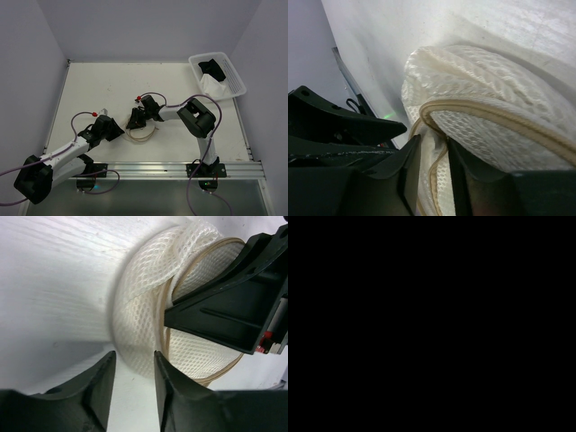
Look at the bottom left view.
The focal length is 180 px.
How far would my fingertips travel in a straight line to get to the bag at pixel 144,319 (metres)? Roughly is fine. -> 0.03 m.
